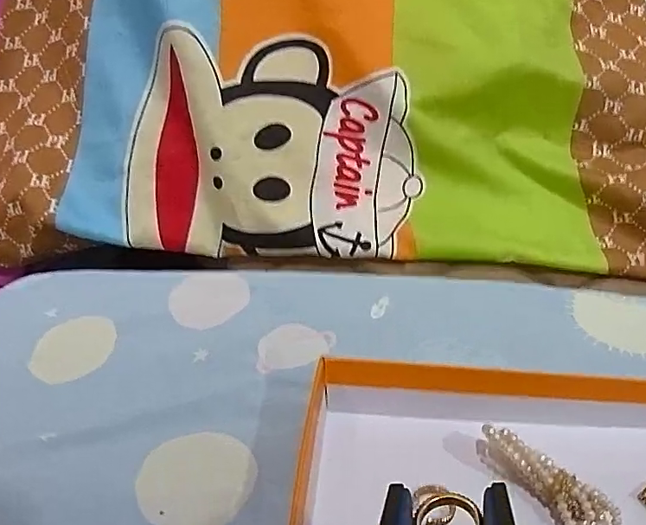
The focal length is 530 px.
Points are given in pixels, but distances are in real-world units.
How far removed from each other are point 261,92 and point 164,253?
5.13 inches

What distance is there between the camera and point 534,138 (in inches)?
15.36

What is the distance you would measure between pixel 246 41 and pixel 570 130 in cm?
25.5

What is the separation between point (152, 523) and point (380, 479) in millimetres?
91

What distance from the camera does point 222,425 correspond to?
0.713 ft

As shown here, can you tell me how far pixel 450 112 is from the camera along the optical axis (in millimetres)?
378

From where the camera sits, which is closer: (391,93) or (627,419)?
(627,419)

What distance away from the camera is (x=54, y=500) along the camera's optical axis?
18.3 centimetres

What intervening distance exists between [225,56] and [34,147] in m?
0.169

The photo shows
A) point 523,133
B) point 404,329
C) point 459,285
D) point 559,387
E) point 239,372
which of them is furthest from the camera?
point 523,133

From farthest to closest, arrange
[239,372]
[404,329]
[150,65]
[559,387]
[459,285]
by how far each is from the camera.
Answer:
[150,65] > [459,285] > [404,329] > [239,372] > [559,387]

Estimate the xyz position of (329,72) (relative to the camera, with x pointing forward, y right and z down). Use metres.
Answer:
(0.373, 0.000, -0.138)

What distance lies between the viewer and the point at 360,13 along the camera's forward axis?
36.7cm

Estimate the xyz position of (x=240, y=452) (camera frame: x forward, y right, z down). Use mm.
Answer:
(205, -35, 75)

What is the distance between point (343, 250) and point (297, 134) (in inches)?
3.49

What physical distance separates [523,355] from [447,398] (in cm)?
6.8

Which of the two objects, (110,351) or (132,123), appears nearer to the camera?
(110,351)

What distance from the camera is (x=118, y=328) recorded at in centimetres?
27.4

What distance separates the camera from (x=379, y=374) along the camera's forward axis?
0.210m

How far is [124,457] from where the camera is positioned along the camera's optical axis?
0.664ft

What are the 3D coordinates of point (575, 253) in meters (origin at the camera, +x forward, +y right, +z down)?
(0.367, 0.186, -0.011)

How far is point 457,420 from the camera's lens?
0.702 feet
